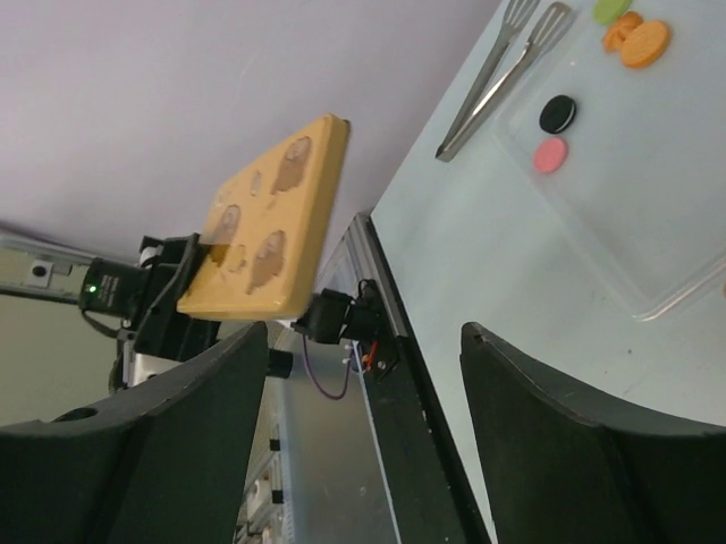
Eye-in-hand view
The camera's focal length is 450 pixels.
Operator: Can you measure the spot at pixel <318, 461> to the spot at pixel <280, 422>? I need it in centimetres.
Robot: 24.7 cm
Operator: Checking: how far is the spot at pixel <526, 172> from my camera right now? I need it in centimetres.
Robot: About 57.1 cm from the camera.
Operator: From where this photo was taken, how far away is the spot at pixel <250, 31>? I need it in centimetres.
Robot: It's 72.4 cm away.
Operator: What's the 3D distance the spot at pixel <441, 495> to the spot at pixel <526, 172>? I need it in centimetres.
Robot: It comes to 42.5 cm.
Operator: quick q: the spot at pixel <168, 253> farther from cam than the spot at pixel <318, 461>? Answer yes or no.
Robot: no
